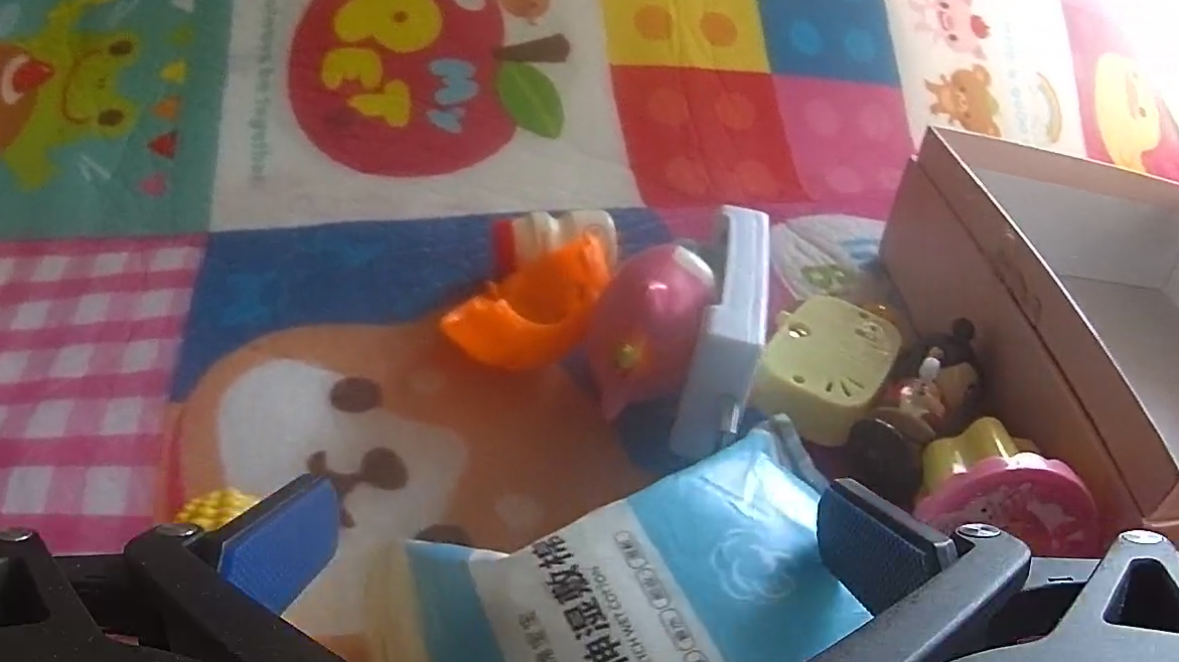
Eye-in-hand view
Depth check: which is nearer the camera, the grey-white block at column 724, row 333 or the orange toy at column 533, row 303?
The grey-white block.
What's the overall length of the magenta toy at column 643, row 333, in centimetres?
5.7 cm.
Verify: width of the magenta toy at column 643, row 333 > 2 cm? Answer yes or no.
Yes.
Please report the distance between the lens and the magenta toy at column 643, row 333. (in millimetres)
213 mm.
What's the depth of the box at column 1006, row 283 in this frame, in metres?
0.225 m.
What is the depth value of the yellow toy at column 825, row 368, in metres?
0.225 m.
